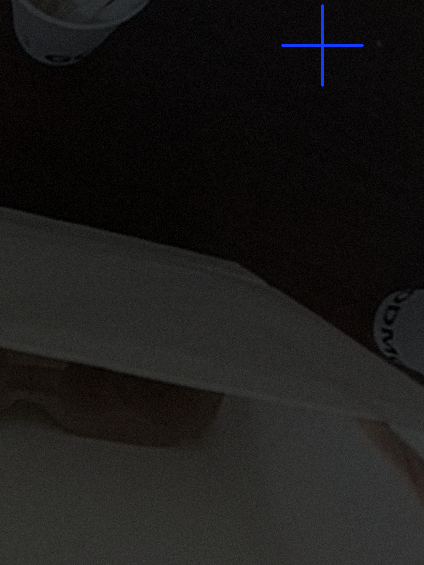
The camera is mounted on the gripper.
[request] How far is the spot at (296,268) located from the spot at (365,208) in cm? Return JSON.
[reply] {"estimate_cm": 8.6}
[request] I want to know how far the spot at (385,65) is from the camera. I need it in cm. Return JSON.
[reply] {"estimate_cm": 49.0}
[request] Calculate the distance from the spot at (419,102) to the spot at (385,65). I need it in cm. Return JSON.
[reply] {"estimate_cm": 5.0}
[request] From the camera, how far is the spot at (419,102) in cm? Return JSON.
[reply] {"estimate_cm": 50.6}
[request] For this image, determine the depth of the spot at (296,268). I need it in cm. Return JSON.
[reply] {"estimate_cm": 46.3}
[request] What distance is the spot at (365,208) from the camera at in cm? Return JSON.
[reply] {"estimate_cm": 48.6}
